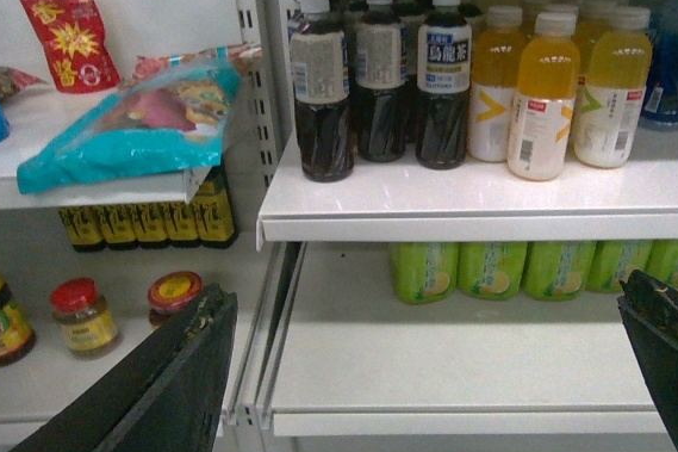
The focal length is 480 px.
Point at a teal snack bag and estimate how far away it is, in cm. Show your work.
Position in the image: (491, 266)
Endpoints: (459, 271), (522, 271)
Apparent size = 522 - 459 = 63 px
True size: about 9.7 cm
Distance = focal length * true size / apparent size = 480 * 9.7 / 63 = 73.9 cm
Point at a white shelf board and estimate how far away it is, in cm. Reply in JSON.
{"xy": [374, 364], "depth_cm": 67.6}
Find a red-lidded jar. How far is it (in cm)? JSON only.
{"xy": [80, 308], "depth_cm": 64.9}
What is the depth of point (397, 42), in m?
0.562
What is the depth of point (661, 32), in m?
0.662
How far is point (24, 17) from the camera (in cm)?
74.4
